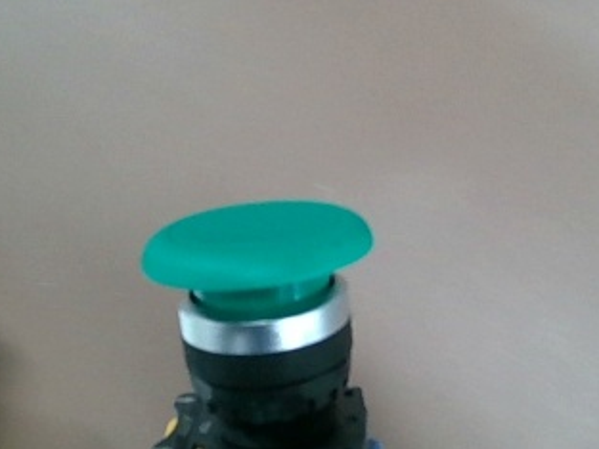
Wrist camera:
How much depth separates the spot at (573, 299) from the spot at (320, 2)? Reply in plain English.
It's 5.6 cm farther away.
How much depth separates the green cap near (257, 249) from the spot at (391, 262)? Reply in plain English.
It's 26.6 cm farther away.
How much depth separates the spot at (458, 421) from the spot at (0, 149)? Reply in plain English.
It's 7.5 cm farther away.
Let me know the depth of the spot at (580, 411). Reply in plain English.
35.6 cm from the camera.
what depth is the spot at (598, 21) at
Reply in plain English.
Around 39.0 cm.
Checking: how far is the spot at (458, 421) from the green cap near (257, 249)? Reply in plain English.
Estimated: 27.7 cm.
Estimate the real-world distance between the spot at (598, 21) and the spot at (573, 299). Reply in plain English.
15.0 cm
